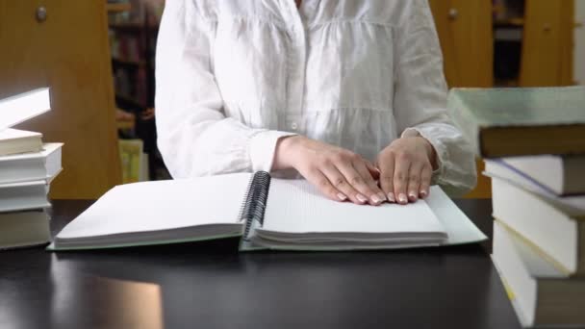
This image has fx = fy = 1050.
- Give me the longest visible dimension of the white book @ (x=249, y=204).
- around 50 cm
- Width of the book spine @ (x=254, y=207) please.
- around 3 cm
